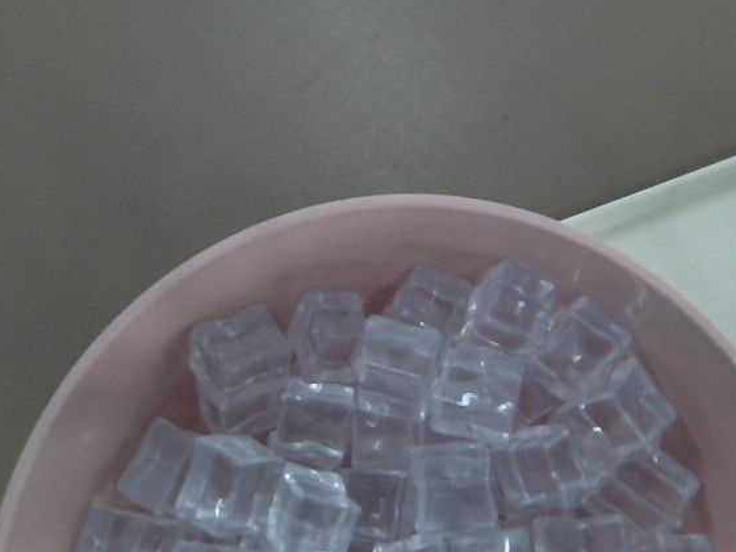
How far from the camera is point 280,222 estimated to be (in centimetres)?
16.0

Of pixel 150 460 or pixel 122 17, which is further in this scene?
pixel 122 17

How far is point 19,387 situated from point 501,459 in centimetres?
19.9

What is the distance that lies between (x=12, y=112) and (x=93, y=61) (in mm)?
44

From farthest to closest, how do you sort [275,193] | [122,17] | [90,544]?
[122,17], [275,193], [90,544]

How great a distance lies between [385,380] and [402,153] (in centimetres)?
12.5

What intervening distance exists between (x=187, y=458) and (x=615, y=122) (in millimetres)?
224

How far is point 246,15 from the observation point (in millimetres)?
292

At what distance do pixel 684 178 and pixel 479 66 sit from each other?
0.102m

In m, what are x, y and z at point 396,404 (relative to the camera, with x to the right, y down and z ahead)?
(0.008, 0.038, 0.180)

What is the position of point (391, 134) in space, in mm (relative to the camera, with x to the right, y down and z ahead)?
(10, -63, 274)

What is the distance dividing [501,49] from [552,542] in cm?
21.2

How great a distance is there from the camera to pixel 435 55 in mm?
282

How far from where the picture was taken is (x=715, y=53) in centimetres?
27.7

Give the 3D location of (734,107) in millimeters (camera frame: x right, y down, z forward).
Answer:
(163, -75, 270)

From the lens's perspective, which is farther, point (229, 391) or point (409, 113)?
point (409, 113)

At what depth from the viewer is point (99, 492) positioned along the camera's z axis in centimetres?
16.7

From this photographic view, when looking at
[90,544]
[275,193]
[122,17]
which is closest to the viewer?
[90,544]

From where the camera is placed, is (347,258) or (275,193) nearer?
(347,258)

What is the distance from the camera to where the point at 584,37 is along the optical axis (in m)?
0.282

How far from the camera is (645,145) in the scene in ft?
0.877

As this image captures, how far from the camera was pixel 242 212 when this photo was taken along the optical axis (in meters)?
0.268

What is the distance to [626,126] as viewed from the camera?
270 millimetres
